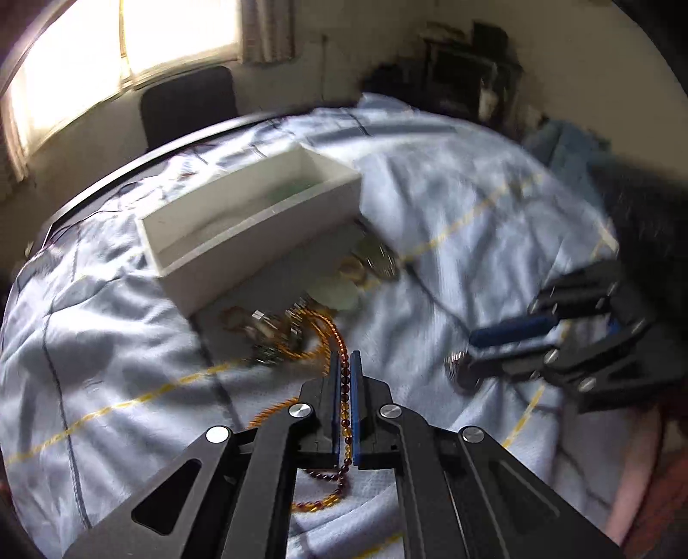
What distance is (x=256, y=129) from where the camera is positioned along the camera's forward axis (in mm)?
406

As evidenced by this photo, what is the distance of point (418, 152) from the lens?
0.32 meters

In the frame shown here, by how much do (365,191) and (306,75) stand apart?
1276 mm

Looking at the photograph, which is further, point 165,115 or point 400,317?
point 165,115

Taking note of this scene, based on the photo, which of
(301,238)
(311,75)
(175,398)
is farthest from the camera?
(311,75)

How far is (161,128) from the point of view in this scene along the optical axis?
2.434 feet

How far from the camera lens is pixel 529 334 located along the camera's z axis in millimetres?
136

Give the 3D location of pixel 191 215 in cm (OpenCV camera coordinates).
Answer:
(-14.5, -7.3, 21.0)

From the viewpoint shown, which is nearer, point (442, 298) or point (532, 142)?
point (442, 298)

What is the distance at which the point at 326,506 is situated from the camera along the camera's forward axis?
0.11m

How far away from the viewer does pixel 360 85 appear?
47.76 inches

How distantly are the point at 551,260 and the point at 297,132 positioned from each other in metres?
0.44

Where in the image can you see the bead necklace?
(342, 389)

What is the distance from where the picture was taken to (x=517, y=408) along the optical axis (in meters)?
0.14

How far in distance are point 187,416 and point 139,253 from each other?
0.17 metres

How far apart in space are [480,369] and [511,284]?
0.11 meters

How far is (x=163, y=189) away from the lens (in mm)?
285

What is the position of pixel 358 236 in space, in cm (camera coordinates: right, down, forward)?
(1.2, -5.0, 22.8)
